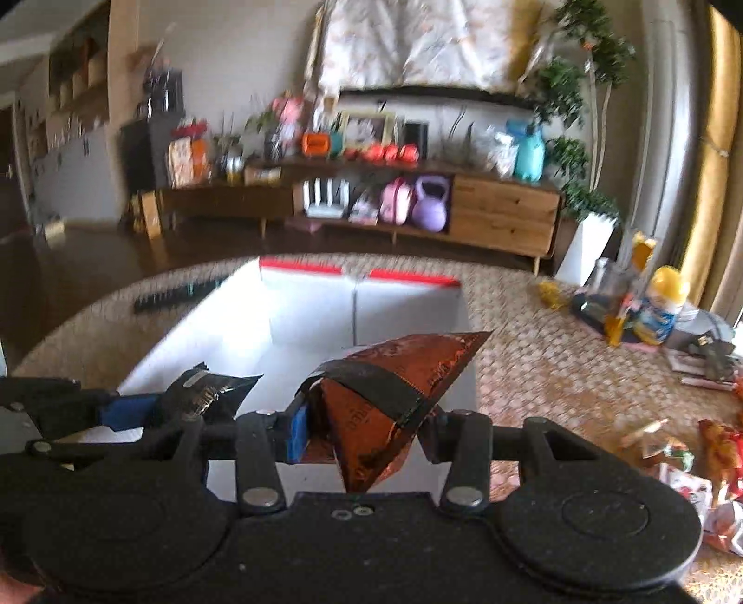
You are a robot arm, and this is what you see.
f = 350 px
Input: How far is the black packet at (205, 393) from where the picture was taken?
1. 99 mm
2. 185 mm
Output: 2. 185 mm
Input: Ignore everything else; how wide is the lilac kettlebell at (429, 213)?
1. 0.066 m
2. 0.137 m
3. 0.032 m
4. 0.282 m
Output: 2. 0.137 m
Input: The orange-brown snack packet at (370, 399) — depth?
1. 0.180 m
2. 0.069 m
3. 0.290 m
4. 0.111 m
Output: 4. 0.111 m
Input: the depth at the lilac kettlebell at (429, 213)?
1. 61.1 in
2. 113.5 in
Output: 1. 61.1 in
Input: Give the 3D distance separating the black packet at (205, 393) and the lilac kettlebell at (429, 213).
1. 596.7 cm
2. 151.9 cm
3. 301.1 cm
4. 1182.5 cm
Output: 2. 151.9 cm
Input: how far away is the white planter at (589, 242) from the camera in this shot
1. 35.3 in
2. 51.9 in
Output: 2. 51.9 in
